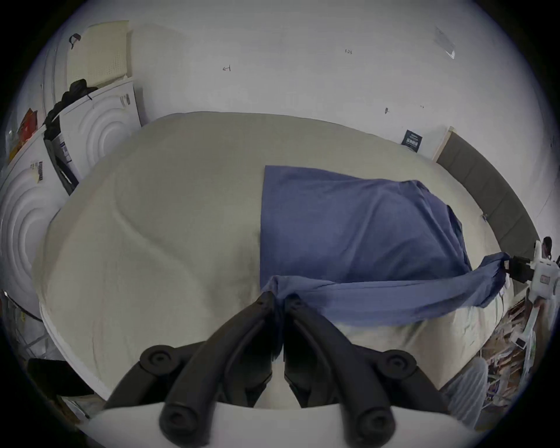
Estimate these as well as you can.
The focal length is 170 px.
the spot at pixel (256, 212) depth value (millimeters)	290
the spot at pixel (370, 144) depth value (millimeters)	665
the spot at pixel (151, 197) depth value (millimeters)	289
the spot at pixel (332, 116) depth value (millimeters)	826
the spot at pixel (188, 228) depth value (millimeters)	254
